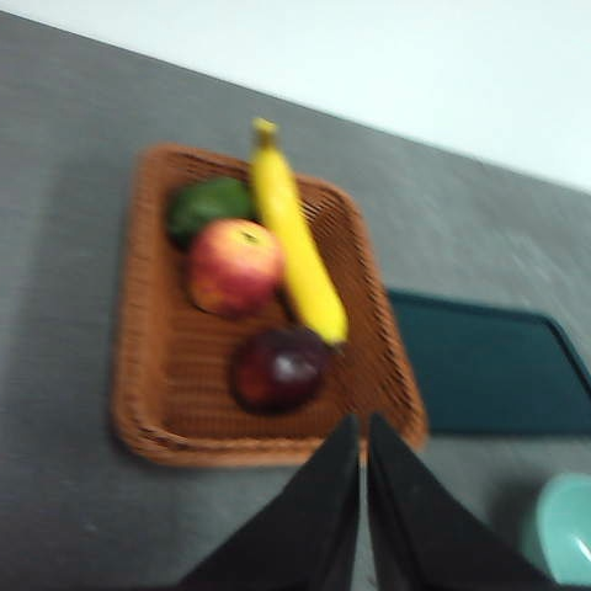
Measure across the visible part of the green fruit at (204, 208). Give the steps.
Physical span ≈ 7.5 cm
Edge pixels: (166, 226), (250, 188)
Span in pixels = √((250 - 166)² + (226 - 188)²) = 92 px
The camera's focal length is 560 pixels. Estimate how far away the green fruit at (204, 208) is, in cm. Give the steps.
Depth = focal length · physical span / span in pixels = 560 · 7.5 / 92 = 45.7 cm
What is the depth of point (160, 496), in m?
0.334
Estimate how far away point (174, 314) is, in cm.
41.3
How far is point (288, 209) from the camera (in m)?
0.467
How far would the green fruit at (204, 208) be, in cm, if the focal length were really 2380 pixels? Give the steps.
Depth = focal length · physical span / span in pixels = 2380 · 7.5 / 92 = 194.0 cm
